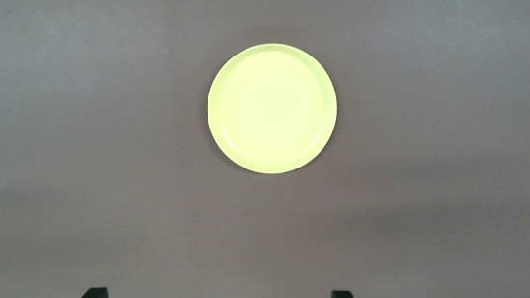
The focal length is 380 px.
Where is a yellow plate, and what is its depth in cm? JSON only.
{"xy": [271, 100], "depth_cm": 54.3}
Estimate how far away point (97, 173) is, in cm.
57.3
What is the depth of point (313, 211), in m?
0.58
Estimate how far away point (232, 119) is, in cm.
54.8
